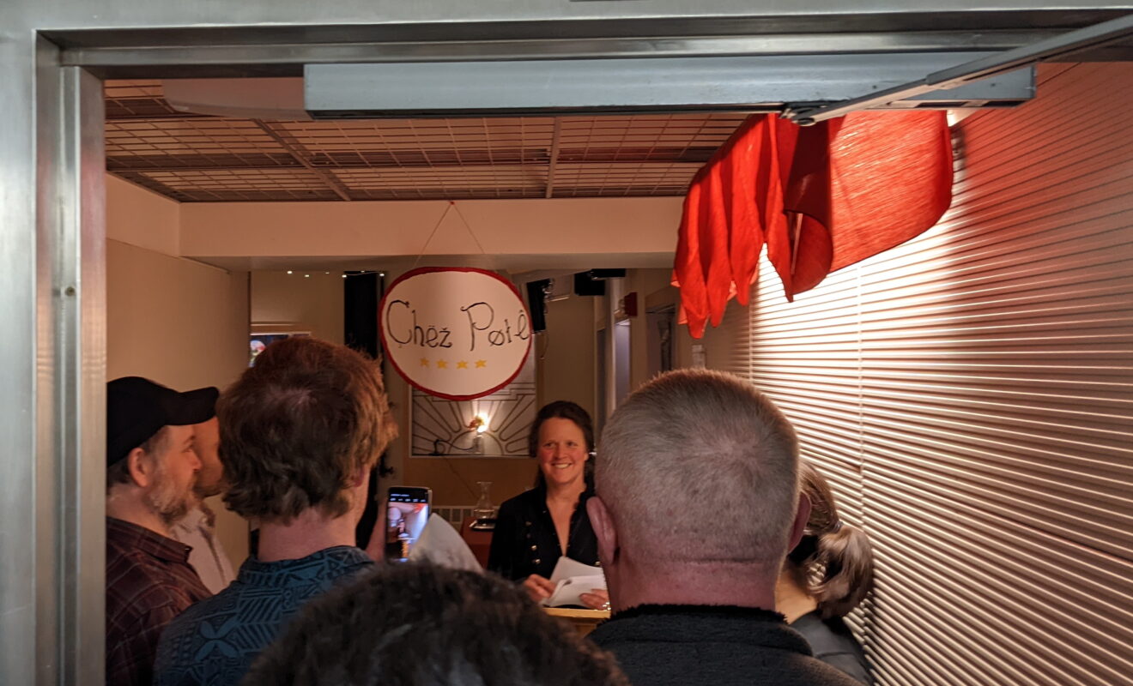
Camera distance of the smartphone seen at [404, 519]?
About 2.179 m.
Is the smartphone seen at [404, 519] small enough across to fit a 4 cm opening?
No.
